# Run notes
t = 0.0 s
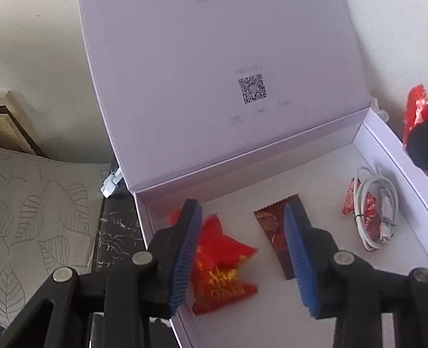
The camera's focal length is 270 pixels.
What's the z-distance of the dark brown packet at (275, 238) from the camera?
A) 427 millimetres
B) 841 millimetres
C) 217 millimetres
C
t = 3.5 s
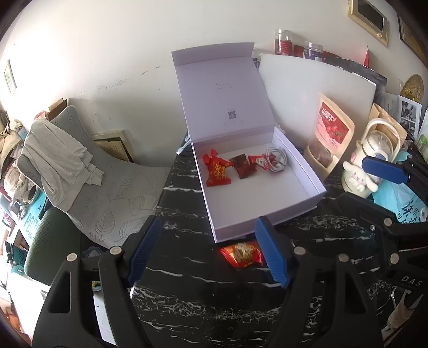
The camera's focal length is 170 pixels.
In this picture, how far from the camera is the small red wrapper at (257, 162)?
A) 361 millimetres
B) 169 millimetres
A
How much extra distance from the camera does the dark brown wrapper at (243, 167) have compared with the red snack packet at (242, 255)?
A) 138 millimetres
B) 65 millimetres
A
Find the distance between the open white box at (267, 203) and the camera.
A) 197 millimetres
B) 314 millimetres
B
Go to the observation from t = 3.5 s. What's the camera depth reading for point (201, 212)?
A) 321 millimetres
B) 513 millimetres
A
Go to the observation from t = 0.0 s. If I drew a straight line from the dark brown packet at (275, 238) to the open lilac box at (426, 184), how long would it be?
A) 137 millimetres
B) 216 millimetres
A
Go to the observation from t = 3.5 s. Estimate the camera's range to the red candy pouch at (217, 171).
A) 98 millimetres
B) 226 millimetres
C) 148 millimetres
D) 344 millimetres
D
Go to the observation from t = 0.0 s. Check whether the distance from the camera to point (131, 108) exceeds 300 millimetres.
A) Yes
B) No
B
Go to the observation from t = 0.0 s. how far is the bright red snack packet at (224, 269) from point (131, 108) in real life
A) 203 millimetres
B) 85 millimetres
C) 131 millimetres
C
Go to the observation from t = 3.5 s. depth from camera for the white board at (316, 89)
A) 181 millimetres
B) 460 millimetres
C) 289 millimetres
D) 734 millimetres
C
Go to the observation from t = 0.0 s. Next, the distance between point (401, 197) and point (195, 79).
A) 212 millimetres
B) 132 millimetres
A
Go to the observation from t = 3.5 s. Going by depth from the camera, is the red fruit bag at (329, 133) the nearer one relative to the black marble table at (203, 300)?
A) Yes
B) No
B
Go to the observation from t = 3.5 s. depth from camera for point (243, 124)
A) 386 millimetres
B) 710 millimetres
A
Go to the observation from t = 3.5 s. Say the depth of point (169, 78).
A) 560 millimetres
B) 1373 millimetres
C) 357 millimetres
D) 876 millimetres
A
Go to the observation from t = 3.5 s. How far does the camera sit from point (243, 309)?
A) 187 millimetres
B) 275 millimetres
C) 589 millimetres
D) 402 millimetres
A
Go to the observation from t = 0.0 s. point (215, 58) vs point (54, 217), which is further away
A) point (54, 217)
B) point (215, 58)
A
